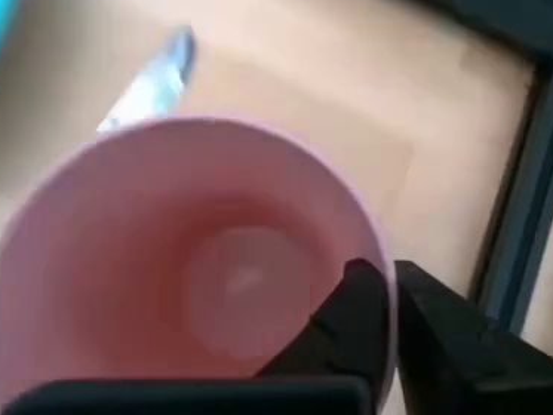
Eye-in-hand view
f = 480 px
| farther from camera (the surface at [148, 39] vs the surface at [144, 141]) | The surface at [148, 39]. |
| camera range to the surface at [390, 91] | 0.226 m. |
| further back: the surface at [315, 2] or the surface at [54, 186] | The surface at [315, 2]. |
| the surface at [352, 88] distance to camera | 0.224 m. |
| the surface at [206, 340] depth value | 0.158 m. |
